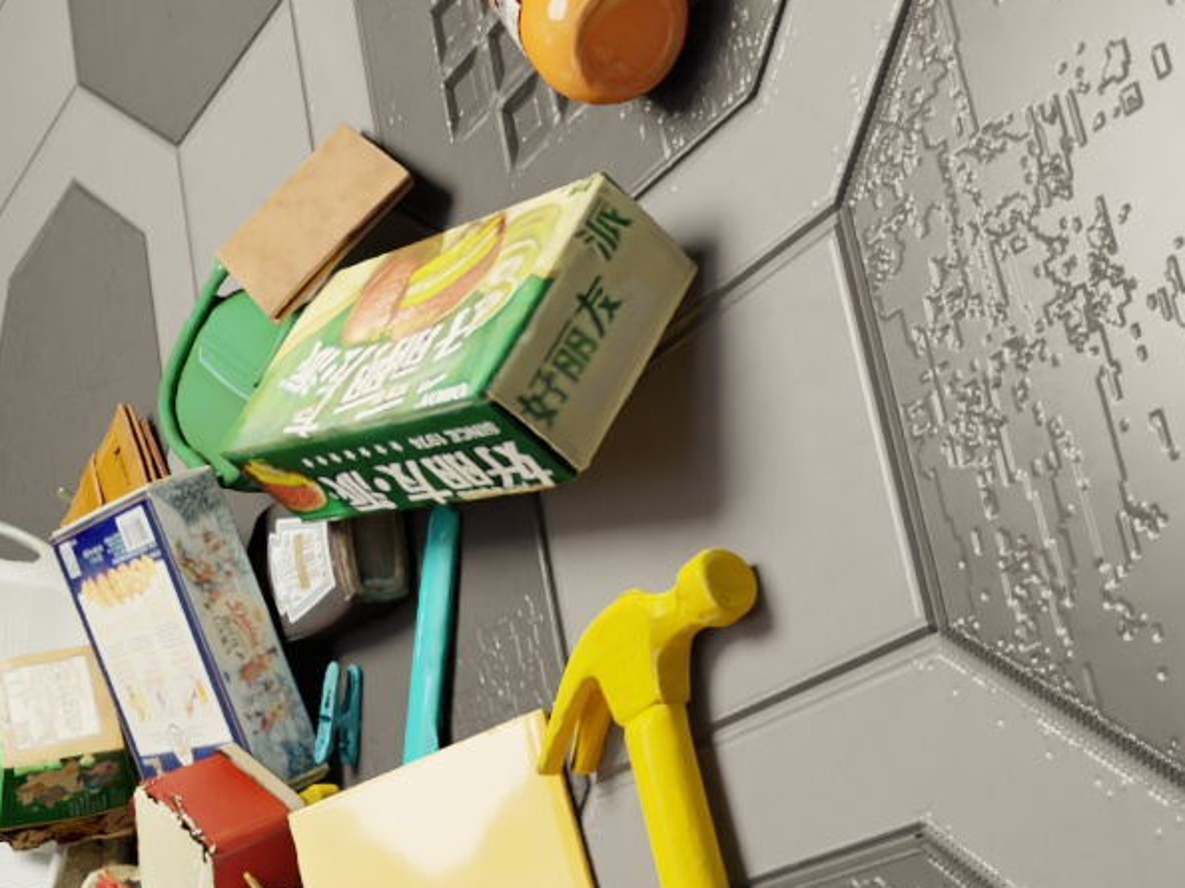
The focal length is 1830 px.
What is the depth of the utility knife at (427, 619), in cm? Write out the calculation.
Opposite edges: (446, 505), (421, 759)
Physical span parallel to the image plane ≈ 12.7 cm
Apparent span = √((446 - 421)² + (759 - 505)²) = 255 px
Depth = focal length × physical span / apparent span = 1830 × 12.7 / 255 = 91.1 cm
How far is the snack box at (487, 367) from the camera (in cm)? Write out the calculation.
Opposite edges: (222, 448), (695, 273)
Physical span parallel to the image plane ≈ 22.6 cm
Apparent span = √((695 - 222)² + (448 - 273)²) = 504 px
Depth = focal length × physical span / apparent span = 1830 × 22.6 / 504 = 82.1 cm
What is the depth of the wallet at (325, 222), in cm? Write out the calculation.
Opposite edges: (381, 148), (246, 292)
Physical span parallel to the image plane ≈ 10.3 cm
Apparent span = √((381 - 246)² + (292 - 148)²) = 197 px
Depth = focal length × physical span / apparent span = 1830 × 10.3 / 197 = 95.7 cm
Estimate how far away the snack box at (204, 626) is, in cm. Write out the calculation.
Opposite edges: (172, 474), (294, 785)
Physical span parallel to the image plane ≈ 19.4 cm
Apparent span = √((294 - 172)² + (785 - 474)²) = 334 px
Depth = focal length × physical span / apparent span = 1830 × 19.4 / 334 = 106.3 cm
